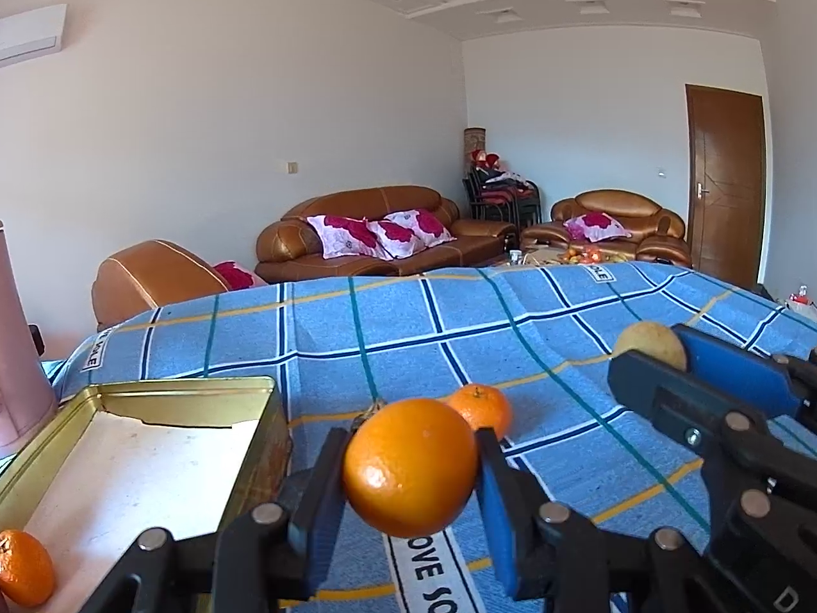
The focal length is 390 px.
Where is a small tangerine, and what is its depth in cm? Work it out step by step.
Position in the image: (479, 407)
Edge pixels: (460, 387), (510, 430)
Apparent span = √((510 - 460)² + (430 - 387)²) = 66 px
Actual span ≈ 4.5 cm
Distance = focal length × actual span / apparent span = 390 × 4.5 / 66 = 26.6 cm
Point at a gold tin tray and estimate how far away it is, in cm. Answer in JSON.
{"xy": [179, 388], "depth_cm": 26.5}
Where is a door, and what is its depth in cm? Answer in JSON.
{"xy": [725, 183], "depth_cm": 276.1}
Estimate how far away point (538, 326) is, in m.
0.39
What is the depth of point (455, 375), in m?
0.34
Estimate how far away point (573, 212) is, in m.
3.42
